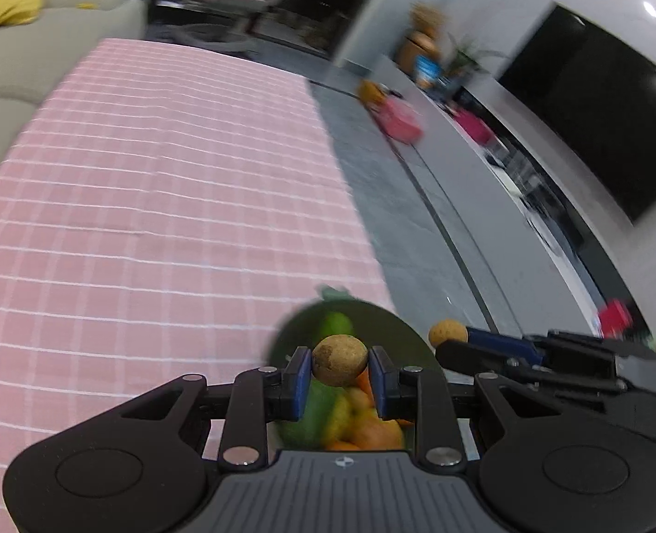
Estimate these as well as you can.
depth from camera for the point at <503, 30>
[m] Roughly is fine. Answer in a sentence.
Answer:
The distance between the lens and the point at <503, 30> is 1.67 meters.
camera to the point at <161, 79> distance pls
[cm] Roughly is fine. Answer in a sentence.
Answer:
The point at <161, 79> sits 60 centimeters from the camera.
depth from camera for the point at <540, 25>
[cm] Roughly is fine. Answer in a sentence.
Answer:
The point at <540, 25> appears at a camera distance of 133 centimeters.
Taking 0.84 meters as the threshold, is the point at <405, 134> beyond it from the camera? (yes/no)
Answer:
yes
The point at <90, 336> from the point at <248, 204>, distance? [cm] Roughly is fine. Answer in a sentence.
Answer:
The point at <248, 204> lies at a distance from the point at <90, 336> of about 29 centimeters.
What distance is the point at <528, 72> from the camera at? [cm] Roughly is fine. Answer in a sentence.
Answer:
From where the picture was taken, the point at <528, 72> is about 146 centimeters away.
